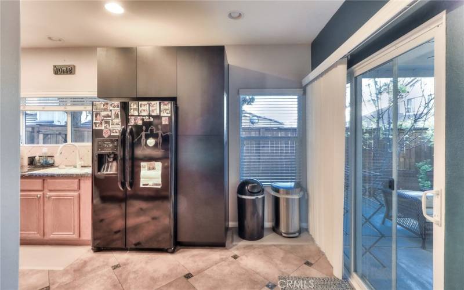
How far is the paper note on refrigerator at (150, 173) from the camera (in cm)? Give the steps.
Edge pixels: (150, 161), (150, 187)
Actual span ≈ 31.4 cm
Apparent span = 187 - 161 = 26 px
Focal length ≈ 190 px
Distance = focal length · actual span / apparent span = 190 · 31.4 / 26 = 229.5 cm
